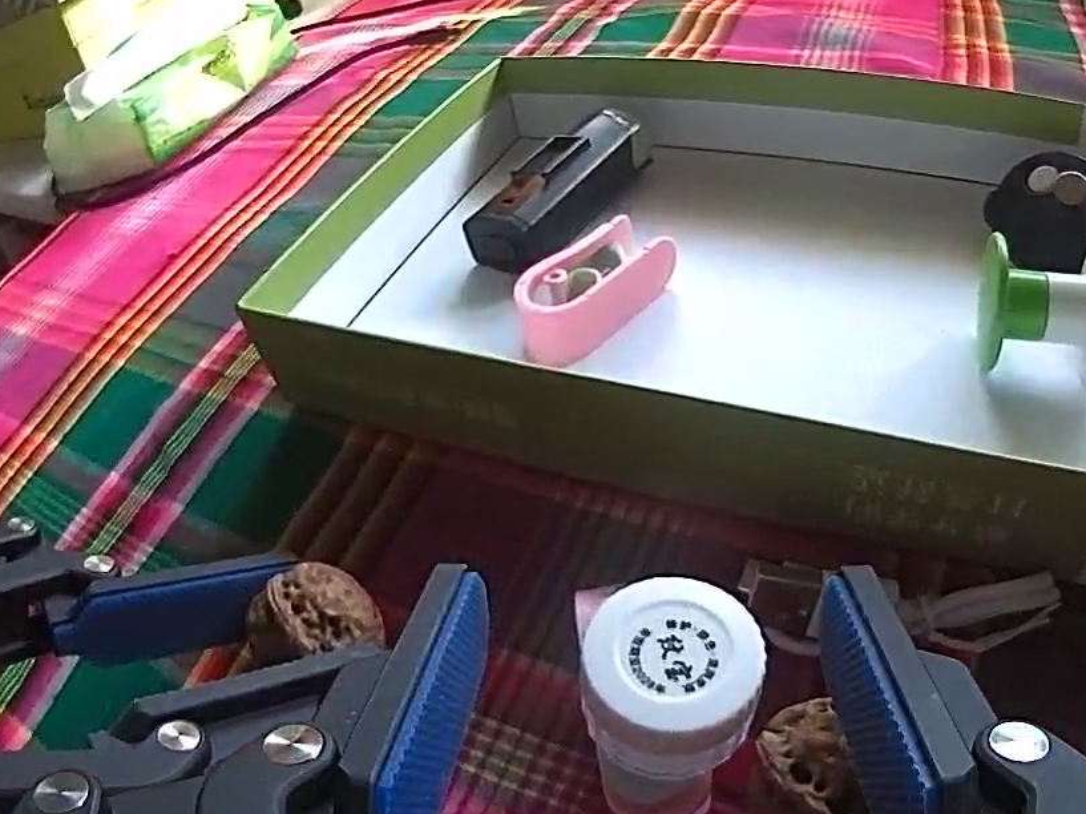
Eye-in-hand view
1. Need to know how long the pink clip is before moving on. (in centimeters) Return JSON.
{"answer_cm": 4.7}
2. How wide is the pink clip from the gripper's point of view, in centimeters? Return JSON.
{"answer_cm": 2.6}
